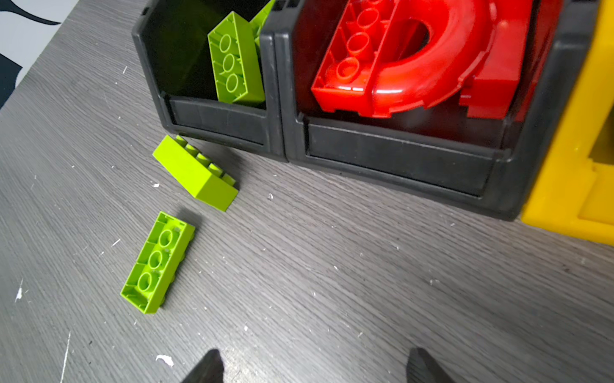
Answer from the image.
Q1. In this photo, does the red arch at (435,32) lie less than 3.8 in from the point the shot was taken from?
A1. no

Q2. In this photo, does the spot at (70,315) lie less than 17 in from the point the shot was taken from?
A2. yes

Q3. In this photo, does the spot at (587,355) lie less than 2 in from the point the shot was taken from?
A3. no

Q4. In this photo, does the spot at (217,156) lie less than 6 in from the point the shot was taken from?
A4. no

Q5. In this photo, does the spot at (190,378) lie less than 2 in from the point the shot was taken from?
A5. no

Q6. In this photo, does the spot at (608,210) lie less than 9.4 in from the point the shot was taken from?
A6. yes

